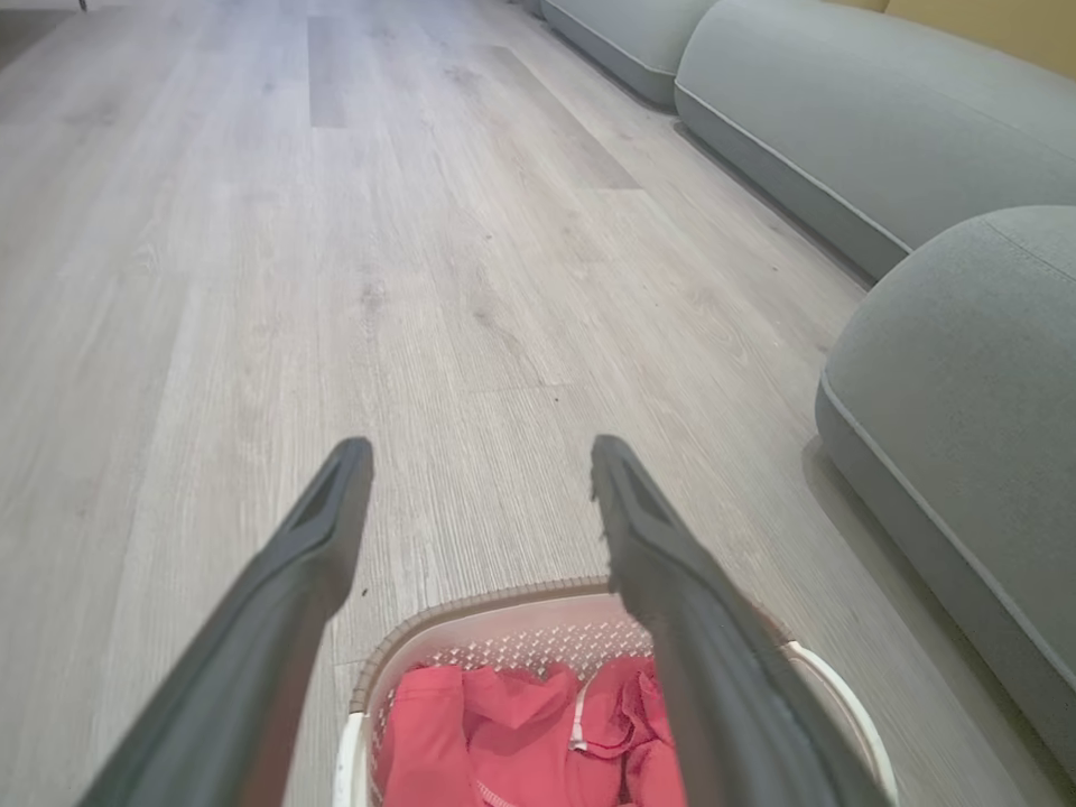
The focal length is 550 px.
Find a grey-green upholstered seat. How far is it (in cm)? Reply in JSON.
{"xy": [1039, 380], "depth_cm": 43.2}
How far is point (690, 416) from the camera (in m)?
0.759
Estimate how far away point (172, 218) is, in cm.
96.3
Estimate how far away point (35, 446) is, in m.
0.595
